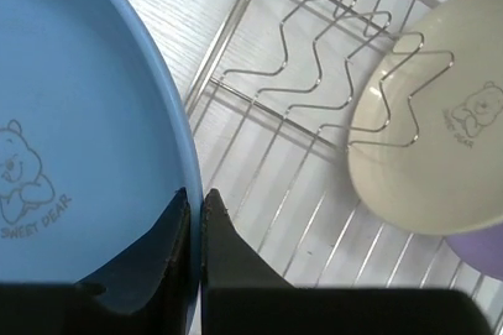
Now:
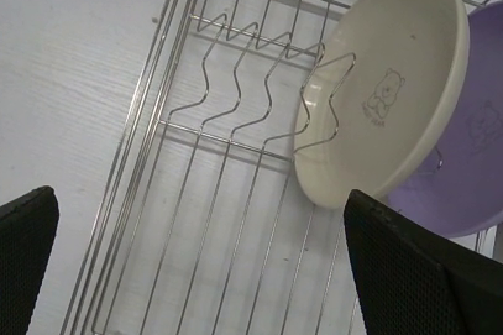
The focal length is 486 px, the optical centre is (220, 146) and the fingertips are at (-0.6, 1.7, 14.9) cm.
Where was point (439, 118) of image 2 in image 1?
out of view
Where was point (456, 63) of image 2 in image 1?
out of view
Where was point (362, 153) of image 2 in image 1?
[438, 171]
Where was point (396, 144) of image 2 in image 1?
[489, 175]
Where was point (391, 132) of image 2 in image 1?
[481, 159]
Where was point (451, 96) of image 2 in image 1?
out of view
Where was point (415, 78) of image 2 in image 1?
out of view
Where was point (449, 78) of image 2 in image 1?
out of view
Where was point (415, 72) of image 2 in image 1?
out of view
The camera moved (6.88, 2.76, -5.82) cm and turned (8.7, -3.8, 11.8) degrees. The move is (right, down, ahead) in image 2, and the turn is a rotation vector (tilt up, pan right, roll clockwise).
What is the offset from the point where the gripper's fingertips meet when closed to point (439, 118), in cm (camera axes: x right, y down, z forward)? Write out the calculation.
In image 1: out of view, so can't triangulate
Depth by eye ~ 29.2 cm
Right of the camera ~ 13.3 cm
Down from the camera ~ -1.8 cm
Offset = (right, down, depth) - fingertips = (13.3, -1.8, 29.2) - (-0.6, 1.7, 14.9) = (13.9, -3.5, 14.3) cm
Would the fingertips close on that exact spot? no
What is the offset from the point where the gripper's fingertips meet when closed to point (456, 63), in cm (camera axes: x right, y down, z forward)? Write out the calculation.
In image 1: out of view, so can't triangulate
Depth by eye ~ 28.9 cm
Right of the camera ~ 14.2 cm
Down from the camera ~ -5.0 cm
Offset = (right, down, depth) - fingertips = (14.2, -5.0, 28.9) - (-0.6, 1.7, 14.9) = (14.8, -6.7, 14.0) cm
Would the fingertips close on that exact spot? no
